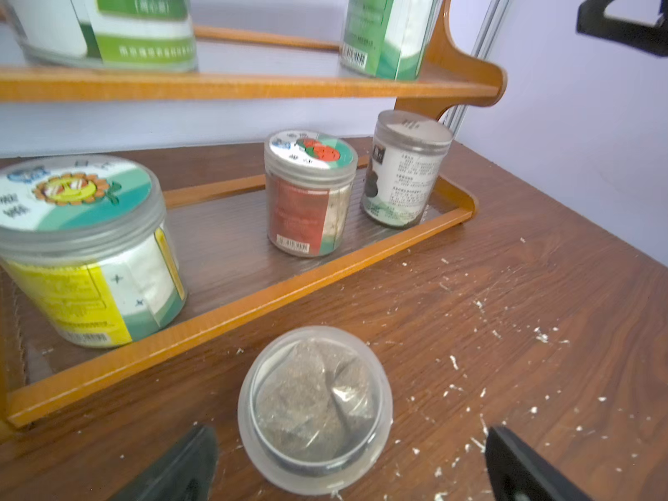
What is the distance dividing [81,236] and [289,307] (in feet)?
0.505

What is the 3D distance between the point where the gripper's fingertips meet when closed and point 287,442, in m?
0.052

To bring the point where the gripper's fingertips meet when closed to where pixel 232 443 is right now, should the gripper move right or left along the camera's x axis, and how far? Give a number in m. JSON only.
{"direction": "left", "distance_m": 0.069}

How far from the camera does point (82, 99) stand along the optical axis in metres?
0.134

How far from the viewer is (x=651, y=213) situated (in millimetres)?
476

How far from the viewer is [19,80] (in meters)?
0.126

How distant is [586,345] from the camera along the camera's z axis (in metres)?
0.281

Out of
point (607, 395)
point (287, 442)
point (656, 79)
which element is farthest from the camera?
point (656, 79)

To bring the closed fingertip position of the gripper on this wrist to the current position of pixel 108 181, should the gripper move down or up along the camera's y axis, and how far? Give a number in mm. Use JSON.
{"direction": "up", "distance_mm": 94}

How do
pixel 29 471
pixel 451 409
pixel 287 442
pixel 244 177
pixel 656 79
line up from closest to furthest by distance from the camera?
1. pixel 287 442
2. pixel 29 471
3. pixel 451 409
4. pixel 244 177
5. pixel 656 79

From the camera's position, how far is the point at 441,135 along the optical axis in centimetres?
30.7

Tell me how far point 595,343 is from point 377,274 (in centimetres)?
24.5

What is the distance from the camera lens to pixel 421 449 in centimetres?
18.6

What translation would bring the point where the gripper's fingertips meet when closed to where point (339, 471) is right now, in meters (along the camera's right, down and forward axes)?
(-0.002, 0.038, 0.032)

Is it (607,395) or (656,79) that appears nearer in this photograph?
(607,395)

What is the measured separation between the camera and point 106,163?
0.612 ft

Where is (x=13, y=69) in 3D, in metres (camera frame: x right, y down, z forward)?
(-0.131, -0.069, 0.128)

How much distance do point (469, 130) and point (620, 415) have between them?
2.162 feet

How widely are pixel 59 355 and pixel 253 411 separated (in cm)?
15.5

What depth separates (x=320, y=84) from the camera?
20.0 centimetres

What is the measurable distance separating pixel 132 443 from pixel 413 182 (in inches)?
12.37

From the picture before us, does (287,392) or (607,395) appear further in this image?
(607,395)

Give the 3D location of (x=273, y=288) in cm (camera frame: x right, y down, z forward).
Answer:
(-5.2, 3.3, 24.5)

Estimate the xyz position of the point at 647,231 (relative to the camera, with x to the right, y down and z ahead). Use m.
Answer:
(0.565, -0.032, 0.482)

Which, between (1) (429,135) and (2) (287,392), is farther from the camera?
(1) (429,135)

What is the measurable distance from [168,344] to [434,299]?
242mm

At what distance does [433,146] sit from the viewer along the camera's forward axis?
0.960ft
